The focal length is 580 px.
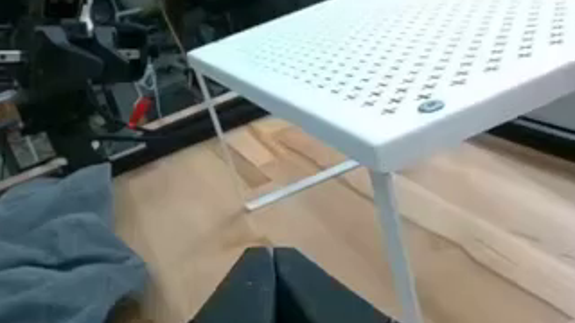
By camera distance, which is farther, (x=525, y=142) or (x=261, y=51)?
(x=525, y=142)

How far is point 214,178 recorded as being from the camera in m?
0.64

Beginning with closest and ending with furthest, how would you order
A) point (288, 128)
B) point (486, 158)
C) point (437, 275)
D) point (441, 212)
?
point (437, 275) → point (441, 212) → point (486, 158) → point (288, 128)

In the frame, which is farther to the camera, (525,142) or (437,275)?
(525,142)

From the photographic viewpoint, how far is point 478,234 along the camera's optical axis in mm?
422

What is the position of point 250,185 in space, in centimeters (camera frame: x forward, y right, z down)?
(59.7, -3.9, 2.5)

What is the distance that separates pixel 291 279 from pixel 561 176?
16.66 inches

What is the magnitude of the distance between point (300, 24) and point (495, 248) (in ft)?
0.72

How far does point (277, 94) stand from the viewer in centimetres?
30.4

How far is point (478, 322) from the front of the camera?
0.34 m

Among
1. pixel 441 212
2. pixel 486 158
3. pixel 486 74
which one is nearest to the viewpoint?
pixel 486 74

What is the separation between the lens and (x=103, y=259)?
0.47m

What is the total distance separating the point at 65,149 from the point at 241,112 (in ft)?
0.77

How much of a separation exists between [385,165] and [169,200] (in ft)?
1.42

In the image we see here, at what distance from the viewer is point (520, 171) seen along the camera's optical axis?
1.592 feet

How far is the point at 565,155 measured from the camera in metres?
0.48

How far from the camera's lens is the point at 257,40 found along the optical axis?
1.536 ft

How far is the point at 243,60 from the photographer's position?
16.06 inches

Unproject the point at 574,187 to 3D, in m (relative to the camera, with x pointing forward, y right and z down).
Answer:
(0.443, 0.205, 0.019)

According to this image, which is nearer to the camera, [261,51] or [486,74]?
[486,74]

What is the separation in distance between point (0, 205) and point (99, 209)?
104 mm

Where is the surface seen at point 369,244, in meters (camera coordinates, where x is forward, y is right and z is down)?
(0.443, 0.060, 0.063)

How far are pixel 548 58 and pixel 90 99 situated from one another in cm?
55.6
